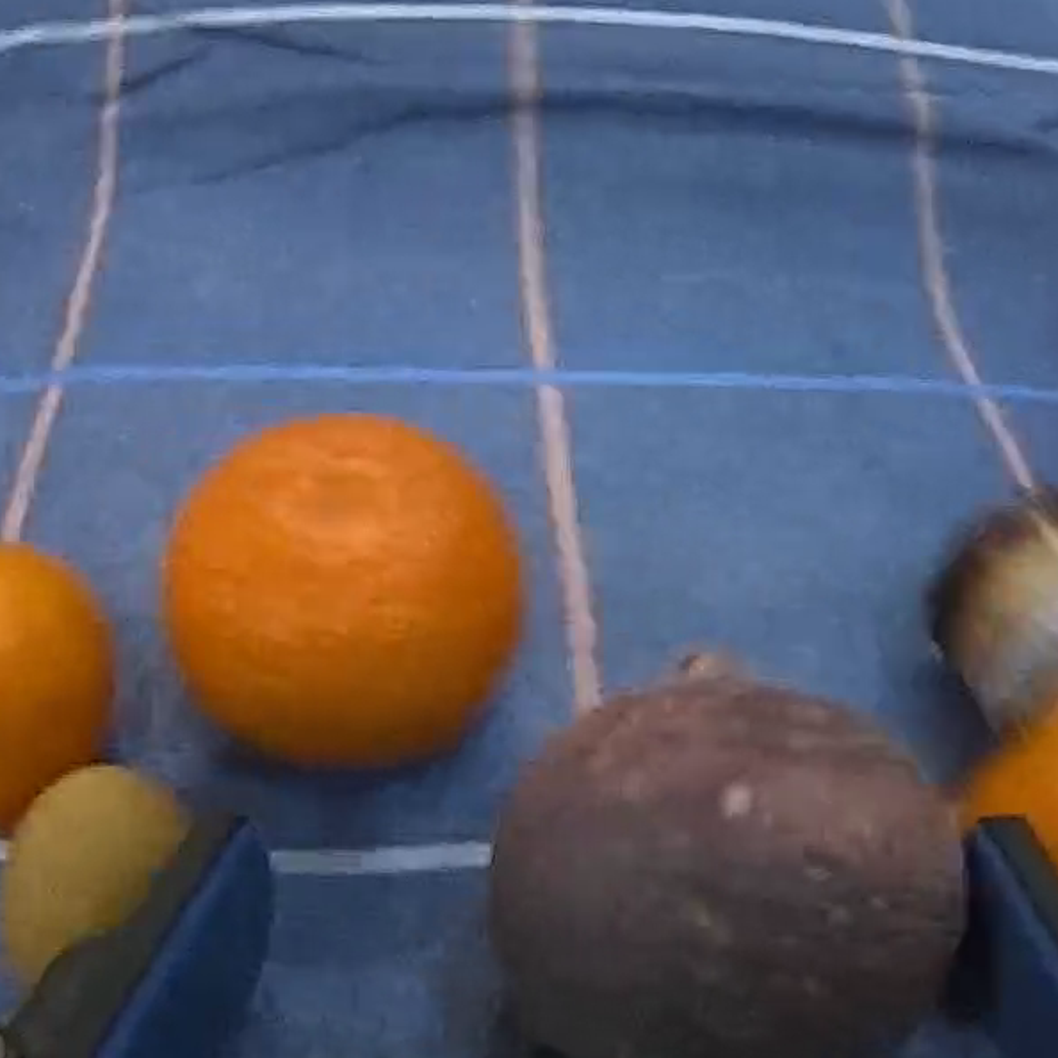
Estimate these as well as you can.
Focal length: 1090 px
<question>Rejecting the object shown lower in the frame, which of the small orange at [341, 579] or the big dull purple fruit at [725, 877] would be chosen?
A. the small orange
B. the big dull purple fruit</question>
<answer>A</answer>
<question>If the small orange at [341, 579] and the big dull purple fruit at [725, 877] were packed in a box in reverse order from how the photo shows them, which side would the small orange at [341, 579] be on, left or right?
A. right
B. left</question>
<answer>A</answer>
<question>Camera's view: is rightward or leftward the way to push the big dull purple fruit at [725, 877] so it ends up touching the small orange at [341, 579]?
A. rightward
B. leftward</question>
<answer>B</answer>
